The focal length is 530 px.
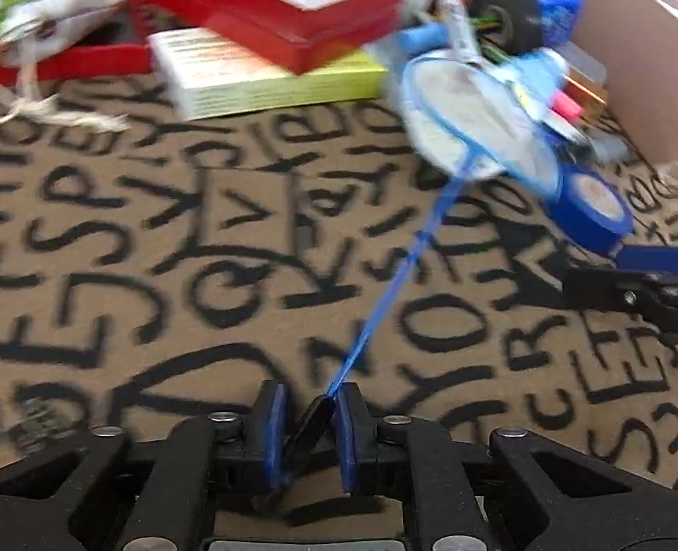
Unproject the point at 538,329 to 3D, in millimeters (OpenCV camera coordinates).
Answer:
(89, 24, 223)

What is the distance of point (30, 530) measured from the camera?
0.057m

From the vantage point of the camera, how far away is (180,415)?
6.07 inches

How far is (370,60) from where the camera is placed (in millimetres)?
296

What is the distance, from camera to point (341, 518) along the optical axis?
0.486 ft

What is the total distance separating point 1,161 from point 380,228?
0.174 m

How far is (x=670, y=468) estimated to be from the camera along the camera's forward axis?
0.194 m

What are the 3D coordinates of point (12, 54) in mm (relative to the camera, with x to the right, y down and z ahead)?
(-149, -102, 193)

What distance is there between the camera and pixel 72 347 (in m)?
0.157

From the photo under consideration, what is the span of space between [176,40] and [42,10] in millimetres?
82

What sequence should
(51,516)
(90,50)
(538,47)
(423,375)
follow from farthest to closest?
(538,47) → (90,50) → (423,375) → (51,516)

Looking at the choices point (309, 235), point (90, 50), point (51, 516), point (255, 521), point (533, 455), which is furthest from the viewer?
point (90, 50)

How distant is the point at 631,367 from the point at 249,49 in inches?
10.12

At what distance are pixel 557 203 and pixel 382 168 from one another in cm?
10.4

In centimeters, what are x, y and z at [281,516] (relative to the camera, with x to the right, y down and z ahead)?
(-1.6, 7.1, 14.4)

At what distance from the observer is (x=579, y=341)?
0.227 meters

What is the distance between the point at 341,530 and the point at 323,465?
0.022m

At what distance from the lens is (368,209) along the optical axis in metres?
0.240

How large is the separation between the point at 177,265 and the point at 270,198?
0.056 meters

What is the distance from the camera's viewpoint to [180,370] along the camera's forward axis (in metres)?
0.164

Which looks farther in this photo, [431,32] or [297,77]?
[431,32]

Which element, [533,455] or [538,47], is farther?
[538,47]

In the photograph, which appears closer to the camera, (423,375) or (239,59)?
(423,375)
